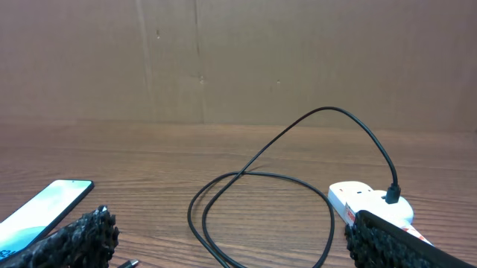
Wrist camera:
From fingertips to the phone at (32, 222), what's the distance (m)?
Distance is 0.380 meters.
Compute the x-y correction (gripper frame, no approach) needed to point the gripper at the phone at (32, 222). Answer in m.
It's 0.284 meters left and 0.180 meters down in the gripper's frame.
